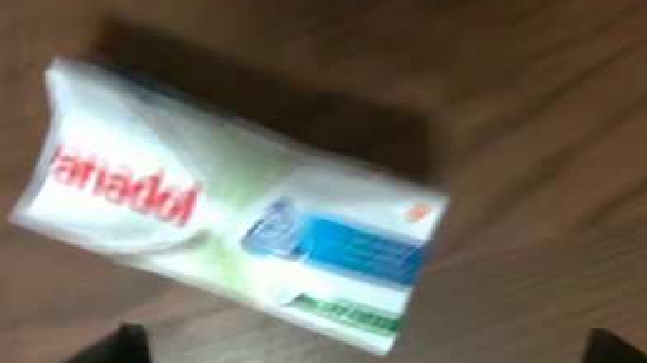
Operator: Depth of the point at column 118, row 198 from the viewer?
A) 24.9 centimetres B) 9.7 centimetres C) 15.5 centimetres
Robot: C)
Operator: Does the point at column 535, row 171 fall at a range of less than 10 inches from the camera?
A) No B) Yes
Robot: B)
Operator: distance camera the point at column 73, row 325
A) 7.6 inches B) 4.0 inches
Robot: A)
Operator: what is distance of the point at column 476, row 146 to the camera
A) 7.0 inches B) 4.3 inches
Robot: A)
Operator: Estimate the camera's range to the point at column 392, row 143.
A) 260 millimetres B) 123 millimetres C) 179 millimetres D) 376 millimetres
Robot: C)
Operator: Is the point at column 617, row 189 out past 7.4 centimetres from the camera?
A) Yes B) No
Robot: A)
